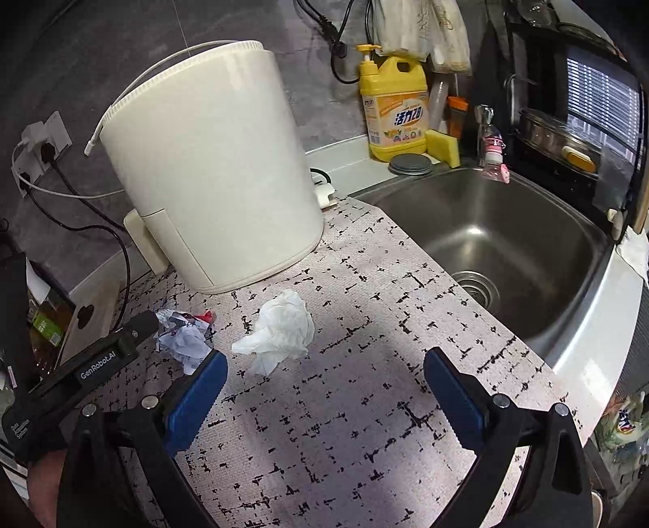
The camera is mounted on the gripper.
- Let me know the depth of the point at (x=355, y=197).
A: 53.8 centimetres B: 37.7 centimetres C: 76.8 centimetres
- B
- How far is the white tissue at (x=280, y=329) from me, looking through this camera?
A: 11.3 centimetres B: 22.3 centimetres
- B
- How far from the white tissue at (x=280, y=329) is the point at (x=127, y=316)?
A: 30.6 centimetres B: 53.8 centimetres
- A
